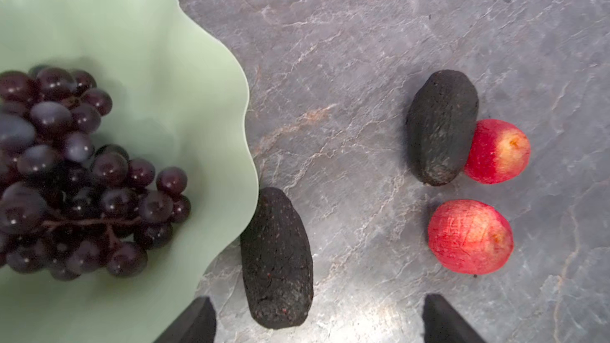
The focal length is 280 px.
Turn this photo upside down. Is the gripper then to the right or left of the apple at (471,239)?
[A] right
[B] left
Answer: A
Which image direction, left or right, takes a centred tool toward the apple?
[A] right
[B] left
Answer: A
